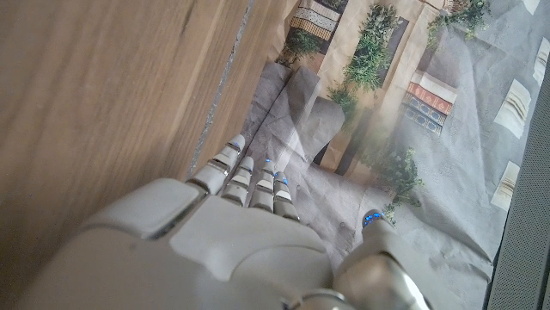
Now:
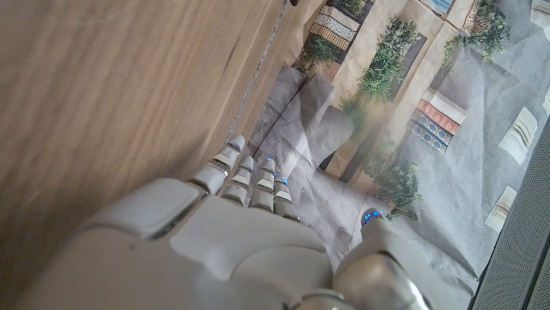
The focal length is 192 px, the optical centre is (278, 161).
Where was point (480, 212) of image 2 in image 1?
[485, 191]
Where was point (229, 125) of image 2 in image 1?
[204, 112]
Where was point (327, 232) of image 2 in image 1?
[328, 229]
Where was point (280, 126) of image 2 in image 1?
[269, 123]
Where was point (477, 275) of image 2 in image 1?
[490, 259]
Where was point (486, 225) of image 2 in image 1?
[493, 204]
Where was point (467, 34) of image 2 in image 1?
[449, 14]
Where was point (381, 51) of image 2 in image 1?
[364, 38]
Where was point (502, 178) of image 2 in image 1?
[502, 154]
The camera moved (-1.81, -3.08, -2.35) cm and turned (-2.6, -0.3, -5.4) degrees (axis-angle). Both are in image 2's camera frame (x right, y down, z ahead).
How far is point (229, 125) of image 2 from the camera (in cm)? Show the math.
In image 1: (204, 112)
Lens distortion: small
Corrected for the turn = (204, 112) rotated by (2.6, 0.3, 5.4) degrees = (210, 96)
Shift in y = 96 - 125 = -29 px
Pixels from centre = 96 - 161 = -65 px
Depth = (focal length * move down - pixels from centre * move ahead) / shift = (192 * (-3.08) - (-65) * (-2.35)) / (-29) = (-591.36 - 152.75) / (-29) = -744.11 / (-29) = 25.7 cm
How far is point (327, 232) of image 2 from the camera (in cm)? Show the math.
In image 1: (328, 229)
Lens distortion: small
Corrected for the turn = (328, 229) rotated by (2.6, 0.3, 5.4) degrees = (322, 224)
Shift in y = 224 - 232 = -8 px, too small to triangulate
Depth by eye ~ 56.2 cm
